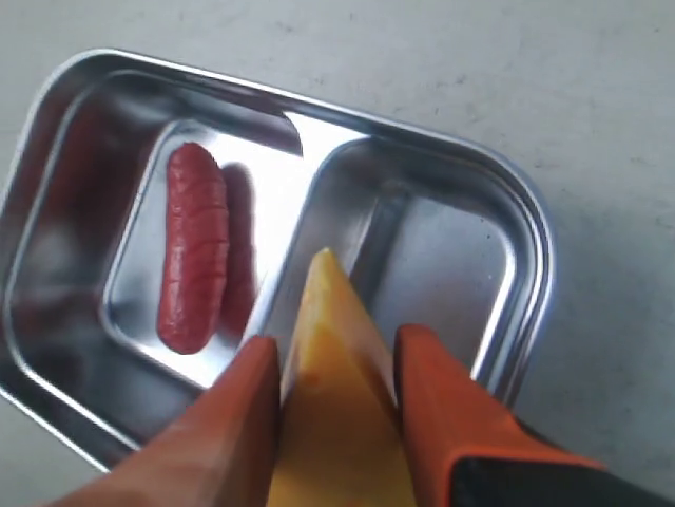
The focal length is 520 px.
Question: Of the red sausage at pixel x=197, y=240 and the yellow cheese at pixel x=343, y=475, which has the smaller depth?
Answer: yellow cheese

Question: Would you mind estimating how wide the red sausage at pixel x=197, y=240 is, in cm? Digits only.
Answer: 2.6

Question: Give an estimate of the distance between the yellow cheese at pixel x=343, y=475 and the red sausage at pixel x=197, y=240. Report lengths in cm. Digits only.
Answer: 16.3

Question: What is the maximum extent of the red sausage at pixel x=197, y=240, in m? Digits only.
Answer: 0.095

